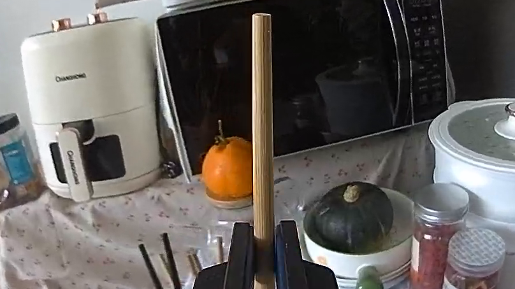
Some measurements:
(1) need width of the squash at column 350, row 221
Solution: That'd be about 4.1 in.
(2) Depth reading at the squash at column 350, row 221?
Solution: The camera is 17.7 in from the squash at column 350, row 221.
